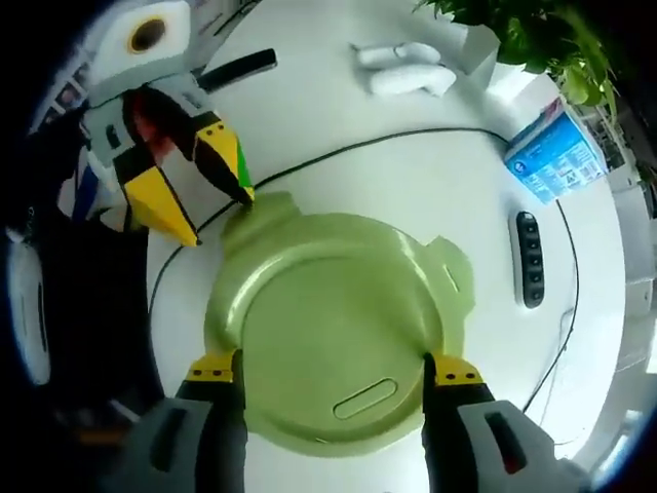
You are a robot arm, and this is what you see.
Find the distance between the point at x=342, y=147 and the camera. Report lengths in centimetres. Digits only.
21.4

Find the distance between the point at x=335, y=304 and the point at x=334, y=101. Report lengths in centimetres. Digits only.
24.4

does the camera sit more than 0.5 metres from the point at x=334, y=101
No.

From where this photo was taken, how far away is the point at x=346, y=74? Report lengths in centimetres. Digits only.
23.5

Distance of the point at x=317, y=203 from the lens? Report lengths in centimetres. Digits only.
20.4

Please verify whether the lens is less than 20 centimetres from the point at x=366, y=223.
Yes.

